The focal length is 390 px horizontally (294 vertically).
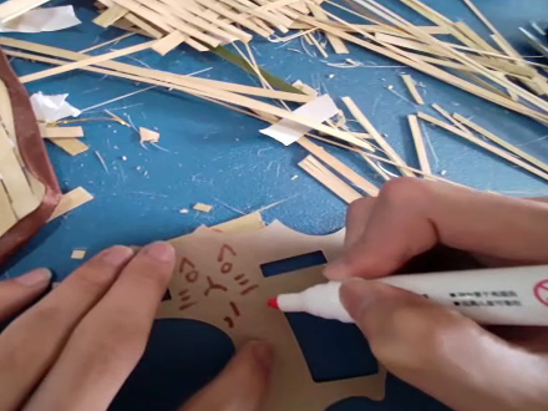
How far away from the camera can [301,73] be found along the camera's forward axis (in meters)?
0.214

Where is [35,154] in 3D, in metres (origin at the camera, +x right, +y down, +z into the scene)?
(-0.086, -0.023, 0.127)

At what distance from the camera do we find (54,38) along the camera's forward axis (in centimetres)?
15.5

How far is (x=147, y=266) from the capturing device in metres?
0.135

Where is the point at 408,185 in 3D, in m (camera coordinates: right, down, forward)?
(0.036, -0.009, 0.123)

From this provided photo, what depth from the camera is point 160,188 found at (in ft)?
0.527

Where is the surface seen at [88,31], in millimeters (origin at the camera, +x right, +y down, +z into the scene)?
(-90, -114, 165)

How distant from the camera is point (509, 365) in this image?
0.359ft

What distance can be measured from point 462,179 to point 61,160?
202mm

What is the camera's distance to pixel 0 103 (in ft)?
0.403

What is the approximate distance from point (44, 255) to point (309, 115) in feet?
0.482

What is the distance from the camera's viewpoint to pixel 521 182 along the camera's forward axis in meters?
0.251

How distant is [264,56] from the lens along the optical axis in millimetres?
207

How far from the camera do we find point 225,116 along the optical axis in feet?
0.606
